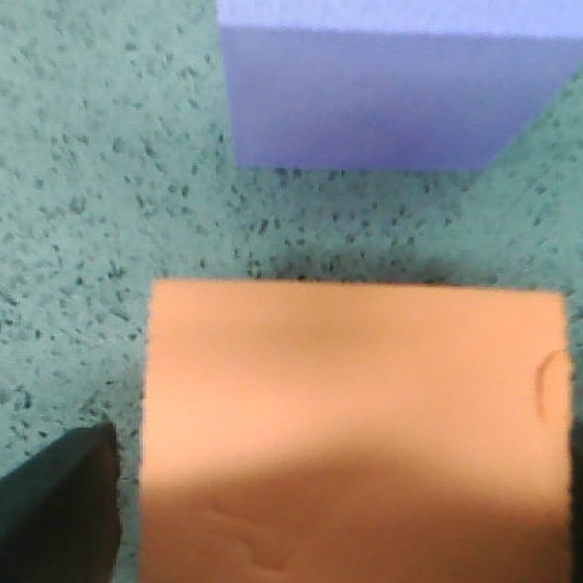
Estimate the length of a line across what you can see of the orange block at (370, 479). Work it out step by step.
Actual size ≈ 6.1 cm
Edge pixels: (141, 479), (569, 479)
Size in the image = 569 - 141 = 428 px
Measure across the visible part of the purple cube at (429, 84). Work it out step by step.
Actual size ≈ 6.0 cm
Edge pixels: (229, 84), (563, 84)
Size in the image = 563 - 229 = 334 px
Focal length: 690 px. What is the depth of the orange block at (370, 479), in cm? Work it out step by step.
Depth = focal length · actual size / size in the image = 690 · 6.1 / 428 = 9.8 cm
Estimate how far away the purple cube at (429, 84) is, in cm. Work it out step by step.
Depth = focal length · actual size / size in the image = 690 · 6.0 / 334 = 12.4 cm
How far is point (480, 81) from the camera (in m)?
0.12
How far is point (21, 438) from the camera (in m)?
0.15
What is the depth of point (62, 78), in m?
0.17
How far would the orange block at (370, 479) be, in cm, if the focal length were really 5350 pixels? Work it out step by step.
Depth = focal length · actual size / size in the image = 5350 · 6.1 / 428 = 76.2 cm
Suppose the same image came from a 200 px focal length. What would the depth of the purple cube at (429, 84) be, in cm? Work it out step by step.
Depth = focal length · actual size / size in the image = 200 · 6.0 / 334 = 3.6 cm
